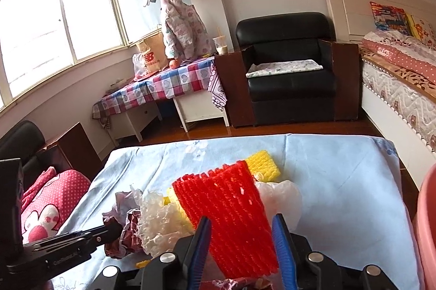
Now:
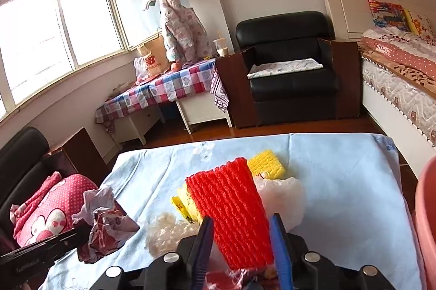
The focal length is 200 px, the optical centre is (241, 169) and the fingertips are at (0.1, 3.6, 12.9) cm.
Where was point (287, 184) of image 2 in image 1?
[281, 188]
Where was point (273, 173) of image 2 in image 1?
[268, 176]
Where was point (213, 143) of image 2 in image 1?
[206, 142]
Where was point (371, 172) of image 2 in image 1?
[371, 177]
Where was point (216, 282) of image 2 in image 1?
out of view
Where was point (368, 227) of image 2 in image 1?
[367, 235]
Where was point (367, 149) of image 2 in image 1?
[367, 152]
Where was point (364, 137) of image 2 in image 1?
[364, 140]
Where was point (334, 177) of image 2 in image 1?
[332, 181]
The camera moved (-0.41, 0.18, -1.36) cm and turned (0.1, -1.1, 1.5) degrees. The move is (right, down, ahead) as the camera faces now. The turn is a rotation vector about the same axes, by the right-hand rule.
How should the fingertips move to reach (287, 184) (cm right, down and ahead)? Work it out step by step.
Same point in image 1: (281, 188)
Lens distortion: small
Without the rotation = (281, 188) rotated by (-0.1, 1.1, -1.5) degrees = (286, 187)
Parallax in y = 187 - 184 = 3 px, too small to triangulate
Depth ≈ 17.4 cm
Right of the camera = (x - centre x) · depth / focal length = (287 - 241) · 17.4 / 200 = 4.0 cm
Down from the camera = (y - centre y) · depth / focal length = (184 - 169) · 17.4 / 200 = 1.3 cm
From the fingertips = (right, down, depth) - fingertips = (4.0, 1.3, 17.4) - (0.1, 3.6, 12.9) = (3.9, -2.3, 4.5) cm
Would closing now pinch that exact spot? no
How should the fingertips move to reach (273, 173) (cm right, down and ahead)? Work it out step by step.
Same point in image 1: (268, 176)
Lens distortion: small
Without the rotation = (268, 176) rotated by (-0.1, 1.1, -1.5) degrees = (272, 176)
Parallax in y = 176 - 173 = 3 px, too small to triangulate
Depth ≈ 23.9 cm
Right of the camera = (x - centre x) · depth / focal length = (273 - 241) · 23.9 / 200 = 3.8 cm
Down from the camera = (y - centre y) · depth / focal length = (173 - 169) · 23.9 / 200 = 0.5 cm
From the fingertips = (right, down, depth) - fingertips = (3.8, 0.5, 23.9) - (0.1, 3.6, 12.9) = (3.7, -3.1, 11.0) cm
Would closing now pinch that exact spot? no
